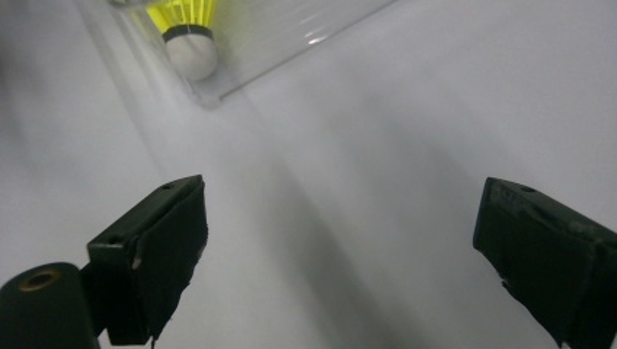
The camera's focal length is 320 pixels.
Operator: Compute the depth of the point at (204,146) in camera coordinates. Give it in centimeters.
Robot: 18.2 centimeters
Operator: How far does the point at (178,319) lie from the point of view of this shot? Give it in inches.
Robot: 6.1 inches
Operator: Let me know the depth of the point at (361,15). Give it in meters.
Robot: 0.201 meters
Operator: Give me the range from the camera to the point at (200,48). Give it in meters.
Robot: 0.169 meters
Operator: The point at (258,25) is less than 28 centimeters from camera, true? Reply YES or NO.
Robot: YES
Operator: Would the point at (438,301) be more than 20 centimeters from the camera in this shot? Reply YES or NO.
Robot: NO
